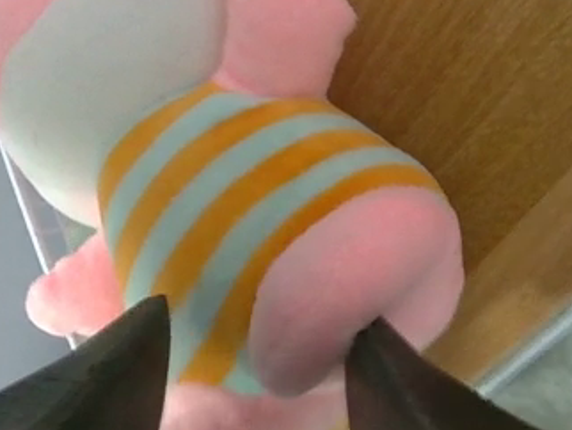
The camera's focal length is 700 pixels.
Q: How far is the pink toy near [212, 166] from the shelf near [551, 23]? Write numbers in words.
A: three inches
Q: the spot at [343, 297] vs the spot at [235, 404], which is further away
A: the spot at [235, 404]
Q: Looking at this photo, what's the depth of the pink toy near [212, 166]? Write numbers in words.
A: six inches
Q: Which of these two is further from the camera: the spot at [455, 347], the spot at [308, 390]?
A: the spot at [455, 347]
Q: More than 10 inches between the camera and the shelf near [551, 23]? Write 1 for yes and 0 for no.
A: 0
